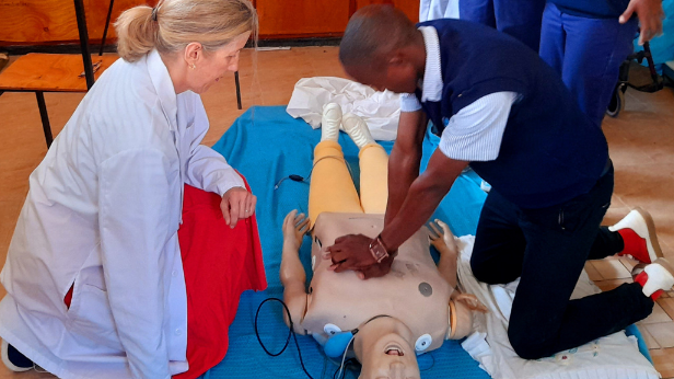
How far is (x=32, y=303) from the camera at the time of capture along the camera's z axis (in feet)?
5.85

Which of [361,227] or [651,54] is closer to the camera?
[361,227]

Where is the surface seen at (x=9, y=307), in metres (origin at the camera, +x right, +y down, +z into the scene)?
(-0.78, 0.28, 1.83)

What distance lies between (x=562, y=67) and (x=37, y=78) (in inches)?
69.9

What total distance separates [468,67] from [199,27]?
21.8 inches

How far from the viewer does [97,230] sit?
5.59 feet

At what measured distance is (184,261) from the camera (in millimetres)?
1861

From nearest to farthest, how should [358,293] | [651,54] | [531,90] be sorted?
1. [531,90]
2. [358,293]
3. [651,54]

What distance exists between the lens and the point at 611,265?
2434 millimetres

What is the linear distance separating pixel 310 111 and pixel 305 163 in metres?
0.47

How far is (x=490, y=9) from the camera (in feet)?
8.94

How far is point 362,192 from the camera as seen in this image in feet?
8.12

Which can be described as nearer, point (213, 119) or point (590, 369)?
point (590, 369)

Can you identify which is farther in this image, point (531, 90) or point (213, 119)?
point (213, 119)

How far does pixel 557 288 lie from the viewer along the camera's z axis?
73.5 inches

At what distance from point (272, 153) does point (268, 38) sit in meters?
1.65

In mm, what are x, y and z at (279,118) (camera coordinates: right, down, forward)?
(-252, -310, 3323)

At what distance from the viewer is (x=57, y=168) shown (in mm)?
1683

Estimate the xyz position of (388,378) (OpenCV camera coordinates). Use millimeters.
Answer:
(112, 406, 1666)

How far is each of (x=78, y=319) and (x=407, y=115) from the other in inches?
35.1

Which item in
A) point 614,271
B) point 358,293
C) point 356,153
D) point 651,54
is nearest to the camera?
point 358,293

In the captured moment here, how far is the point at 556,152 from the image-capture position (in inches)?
64.7

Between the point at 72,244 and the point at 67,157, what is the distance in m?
0.20
